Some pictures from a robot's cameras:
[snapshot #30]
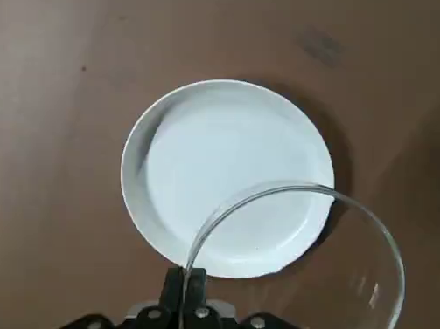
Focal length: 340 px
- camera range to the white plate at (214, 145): 0.298 meters
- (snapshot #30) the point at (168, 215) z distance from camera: 0.328 meters
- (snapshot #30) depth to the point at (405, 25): 0.250 meters
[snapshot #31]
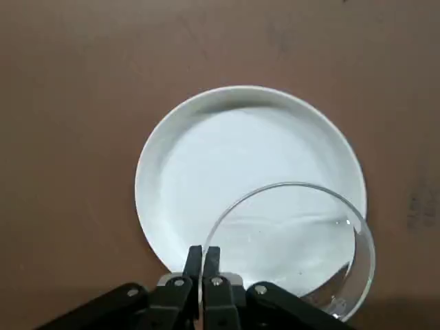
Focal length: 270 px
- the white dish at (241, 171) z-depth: 0.226 meters
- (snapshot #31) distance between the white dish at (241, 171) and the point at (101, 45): 0.168 meters
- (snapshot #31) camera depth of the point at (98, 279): 0.291 meters
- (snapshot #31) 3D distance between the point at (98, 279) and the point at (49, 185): 0.115 meters
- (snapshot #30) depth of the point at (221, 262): 0.332 meters
